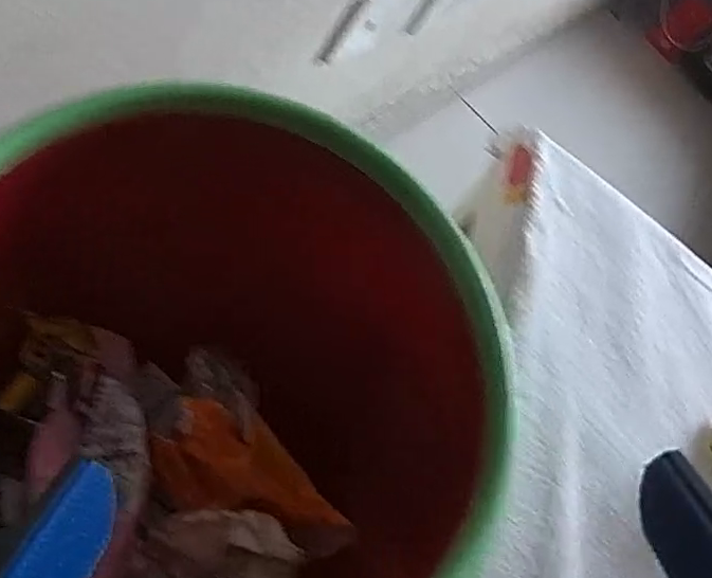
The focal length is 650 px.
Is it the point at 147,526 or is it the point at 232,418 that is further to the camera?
the point at 232,418

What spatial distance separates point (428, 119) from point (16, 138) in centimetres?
103.4

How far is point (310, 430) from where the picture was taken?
38.0 cm

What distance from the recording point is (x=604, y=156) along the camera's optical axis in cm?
147.1

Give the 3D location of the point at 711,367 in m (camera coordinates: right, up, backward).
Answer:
(0.254, -0.057, -0.414)

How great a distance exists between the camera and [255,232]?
1.076ft

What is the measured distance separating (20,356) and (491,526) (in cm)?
25.9

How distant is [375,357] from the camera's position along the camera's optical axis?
0.325 meters

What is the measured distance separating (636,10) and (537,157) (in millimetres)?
2159

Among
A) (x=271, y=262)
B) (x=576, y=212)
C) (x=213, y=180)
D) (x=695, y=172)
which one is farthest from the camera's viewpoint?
(x=695, y=172)

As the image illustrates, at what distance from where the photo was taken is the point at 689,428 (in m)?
0.366

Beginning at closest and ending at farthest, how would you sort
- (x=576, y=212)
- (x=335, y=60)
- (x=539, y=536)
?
1. (x=539, y=536)
2. (x=576, y=212)
3. (x=335, y=60)

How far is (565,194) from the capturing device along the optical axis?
1.395 feet

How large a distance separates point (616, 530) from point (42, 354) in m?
0.311

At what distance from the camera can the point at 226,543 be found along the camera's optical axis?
274mm

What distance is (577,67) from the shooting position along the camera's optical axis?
5.472 ft

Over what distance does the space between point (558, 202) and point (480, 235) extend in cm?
6.7

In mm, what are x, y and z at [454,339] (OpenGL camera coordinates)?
(43, -22, -282)

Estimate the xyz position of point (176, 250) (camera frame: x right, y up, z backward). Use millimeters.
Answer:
(-96, 20, -338)

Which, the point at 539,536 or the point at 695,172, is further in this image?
the point at 695,172

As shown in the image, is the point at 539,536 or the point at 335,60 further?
the point at 335,60

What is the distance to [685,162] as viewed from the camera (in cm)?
171.9

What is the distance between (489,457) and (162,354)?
241mm
